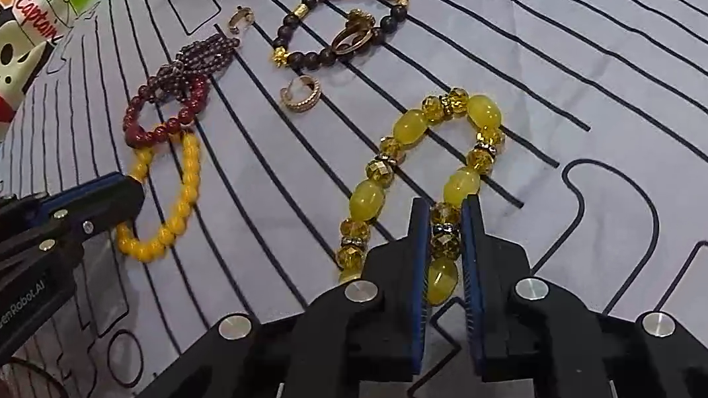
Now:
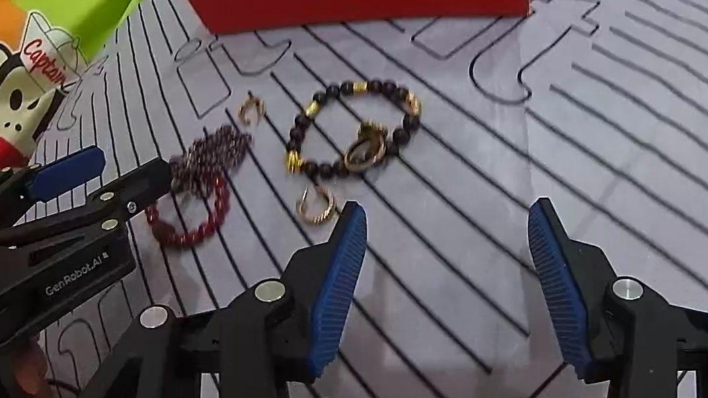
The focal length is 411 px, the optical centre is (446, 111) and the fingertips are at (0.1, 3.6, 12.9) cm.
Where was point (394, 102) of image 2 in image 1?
[382, 1]
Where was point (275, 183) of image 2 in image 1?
[260, 78]
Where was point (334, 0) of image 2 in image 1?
out of view
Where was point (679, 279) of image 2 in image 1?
[679, 152]
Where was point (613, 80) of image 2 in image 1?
out of view
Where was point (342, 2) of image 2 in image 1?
out of view
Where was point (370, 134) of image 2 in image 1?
[357, 22]
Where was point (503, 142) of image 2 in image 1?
[490, 27]
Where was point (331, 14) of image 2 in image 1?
out of view
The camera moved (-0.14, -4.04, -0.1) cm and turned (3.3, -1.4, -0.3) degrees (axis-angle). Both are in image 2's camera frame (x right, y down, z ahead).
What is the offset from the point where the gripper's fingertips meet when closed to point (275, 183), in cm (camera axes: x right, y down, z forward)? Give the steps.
Same point in image 1: (260, 78)
Lens distortion: too large to triangulate
Depth ≈ 18.5 cm
Right of the camera ≈ -8.3 cm
Down from the camera ≈ 3.5 cm
From the fingertips = (right, down, depth) - fingertips = (-8.3, 3.5, 18.5) - (0.1, 3.6, 12.9) = (-8.4, -0.1, 5.6) cm
Is that point where the fingertips would close? no
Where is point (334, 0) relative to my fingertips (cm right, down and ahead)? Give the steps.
Same point in image 1: out of view, so can't triangulate
Depth ≈ 23.7 cm
Right of the camera ≈ -6.8 cm
Down from the camera ≈ -6.8 cm
From the fingertips = (right, down, depth) - fingertips = (-6.8, -6.8, 23.7) - (0.1, 3.6, 12.9) = (-6.9, -10.4, 10.8) cm
Is that point where the fingertips would close? no
